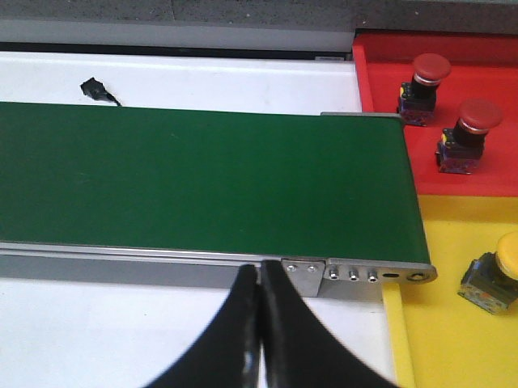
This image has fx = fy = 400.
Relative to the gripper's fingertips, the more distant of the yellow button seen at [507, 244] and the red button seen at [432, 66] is the red button.
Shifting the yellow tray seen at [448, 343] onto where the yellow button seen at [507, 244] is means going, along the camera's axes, 27 mm right, 84 mm up and 33 mm back.
